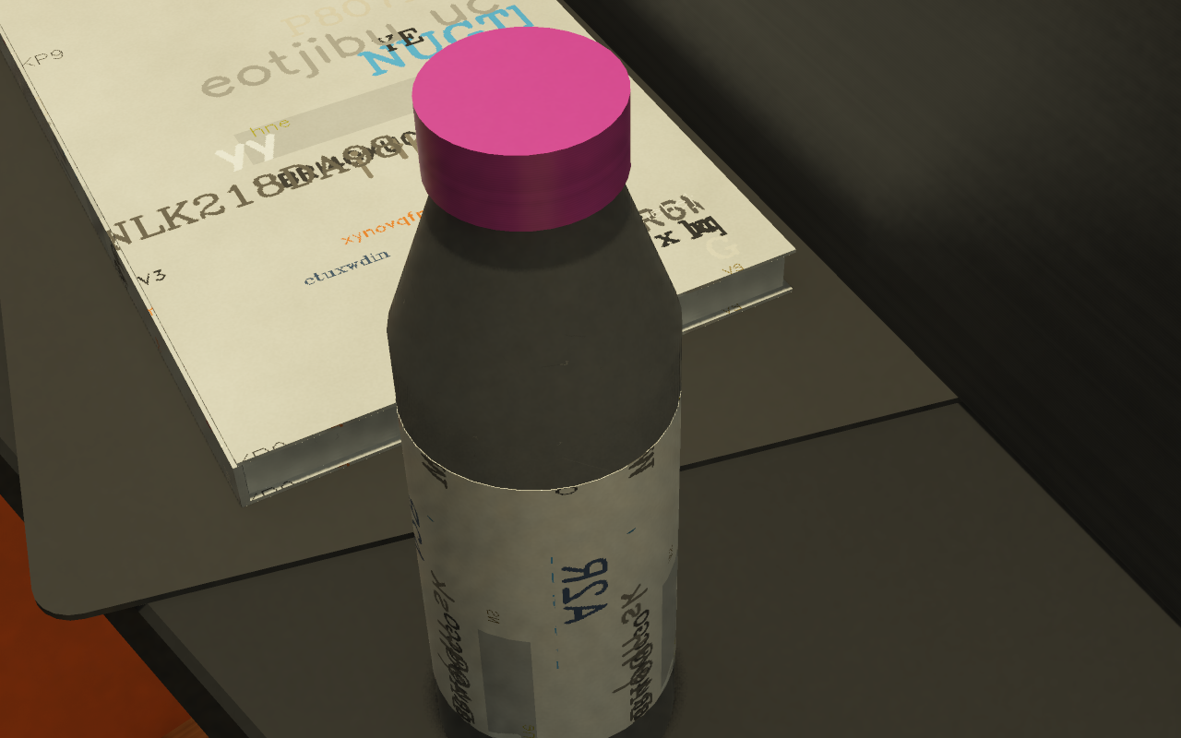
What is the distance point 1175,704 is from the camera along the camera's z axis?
13.28 inches

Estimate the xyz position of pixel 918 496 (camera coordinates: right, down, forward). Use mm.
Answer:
(70, 27, 376)

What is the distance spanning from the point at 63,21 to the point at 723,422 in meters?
0.224

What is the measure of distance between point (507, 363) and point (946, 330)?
0.534 ft

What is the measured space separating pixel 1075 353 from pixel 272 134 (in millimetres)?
208

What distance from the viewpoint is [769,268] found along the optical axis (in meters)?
0.414

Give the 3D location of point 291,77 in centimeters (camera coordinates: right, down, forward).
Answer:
(-7.8, -7.6, 46.4)

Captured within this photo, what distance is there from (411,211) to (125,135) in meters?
0.081

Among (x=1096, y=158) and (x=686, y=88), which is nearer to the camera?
(x=1096, y=158)

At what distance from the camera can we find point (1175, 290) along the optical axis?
0.314m

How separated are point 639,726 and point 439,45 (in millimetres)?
219

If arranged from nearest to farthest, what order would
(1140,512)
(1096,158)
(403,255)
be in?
(1096,158) → (1140,512) → (403,255)

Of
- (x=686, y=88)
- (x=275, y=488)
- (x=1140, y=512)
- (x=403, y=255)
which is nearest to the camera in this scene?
(x=1140, y=512)

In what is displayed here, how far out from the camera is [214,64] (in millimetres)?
468

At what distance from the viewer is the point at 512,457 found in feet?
0.859

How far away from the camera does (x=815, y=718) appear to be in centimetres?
33.7

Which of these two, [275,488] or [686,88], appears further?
[686,88]

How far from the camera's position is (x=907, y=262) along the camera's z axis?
1.288 feet

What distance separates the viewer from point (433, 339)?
257 mm

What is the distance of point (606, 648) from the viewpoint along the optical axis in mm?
298

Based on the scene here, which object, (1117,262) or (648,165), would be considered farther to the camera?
(648,165)

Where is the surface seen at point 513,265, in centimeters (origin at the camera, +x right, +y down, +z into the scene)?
(-1.1, -1.4, 24.6)
